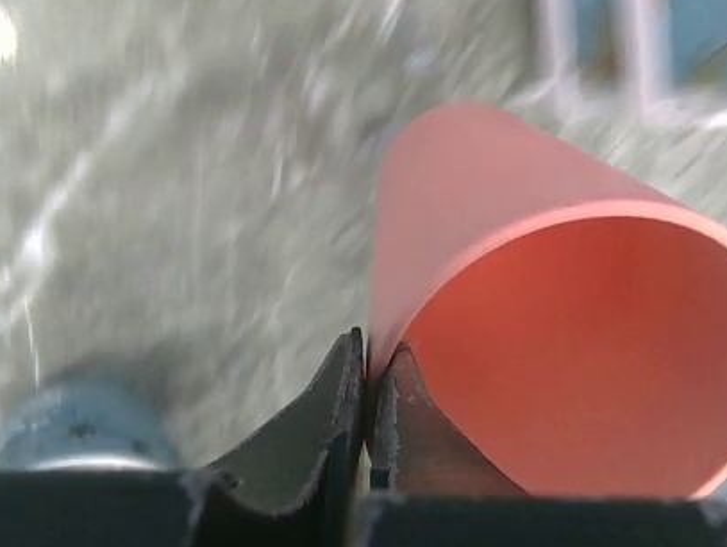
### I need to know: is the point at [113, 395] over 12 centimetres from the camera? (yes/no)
yes

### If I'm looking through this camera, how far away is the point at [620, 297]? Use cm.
That's 18.3 centimetres.

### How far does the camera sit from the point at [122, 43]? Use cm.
The point at [122, 43] sits about 28.4 centimetres away.

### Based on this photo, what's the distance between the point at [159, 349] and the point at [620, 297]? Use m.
It comes to 0.211 metres.

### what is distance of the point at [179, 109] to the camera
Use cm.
The depth is 29.8 centimetres.

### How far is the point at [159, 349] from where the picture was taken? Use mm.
Depth: 319 millimetres.

